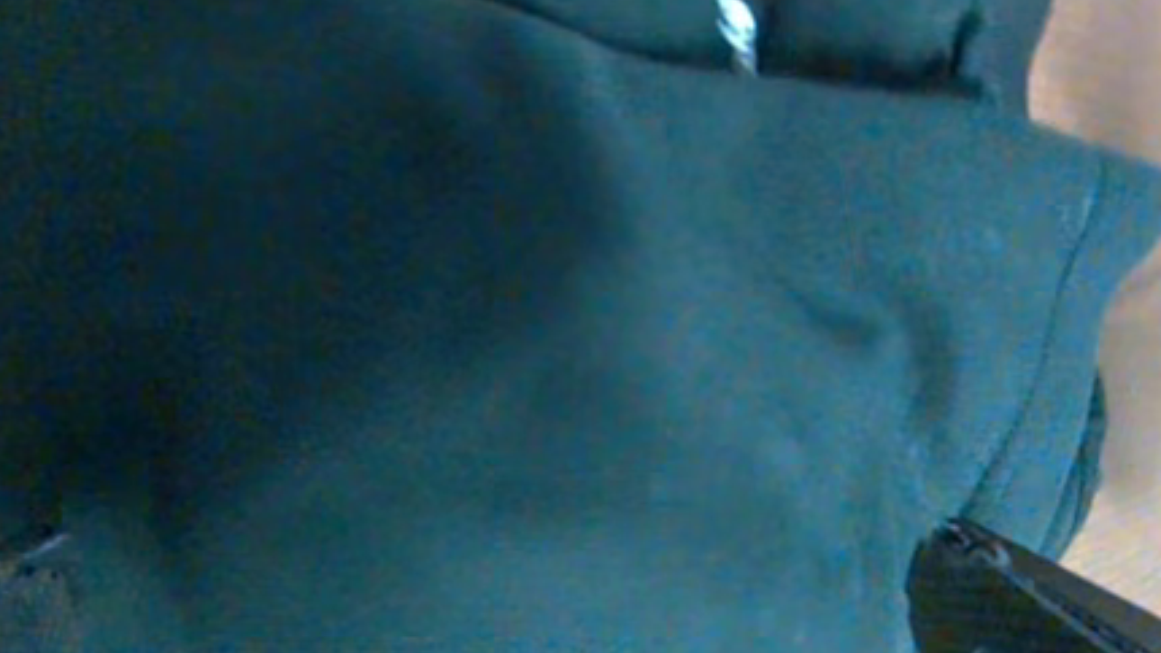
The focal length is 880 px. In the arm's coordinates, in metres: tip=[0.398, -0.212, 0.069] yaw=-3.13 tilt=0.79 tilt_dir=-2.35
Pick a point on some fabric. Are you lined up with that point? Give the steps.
Fabric: at (498, 341)
Where the gripper would land if lowered vertically: (268, 478)
Offset right in the picture ≈ 0.043 m
Offset up in the picture ≈ 0.023 m
Picture right, in the arm's axes = (cos(yaw), sin(yaw)) = (cos(-3.13), sin(-3.13)) = (-1.000, -0.012)
Picture up, in the arm's axes = (-sin(yaw), cos(yaw)) = (0.012, -1.000)
Move = offset right · picture right + offset up · picture up = 0.043 · (-1.000, -0.012) + 0.023 · (0.012, -1.000) = (-0.043, -0.024) m
Target = tip + move = (0.398, -0.212) + (-0.043, -0.024) = (0.355, -0.236) m
Length of the move = √((-0.043)² + (-0.024)²) = 0.049 m
Lined up (within 0.02 m)? 0.049 ≥ 0.02, so no
